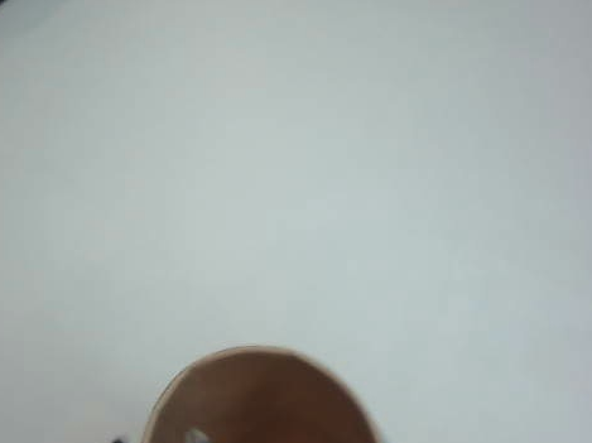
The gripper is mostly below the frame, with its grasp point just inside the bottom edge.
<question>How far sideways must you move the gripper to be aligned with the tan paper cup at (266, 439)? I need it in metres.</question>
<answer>right by 0.029 m</answer>
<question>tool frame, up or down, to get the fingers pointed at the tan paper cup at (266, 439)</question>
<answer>down</answer>
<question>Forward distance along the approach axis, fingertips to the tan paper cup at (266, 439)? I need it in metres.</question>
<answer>0.095 m</answer>
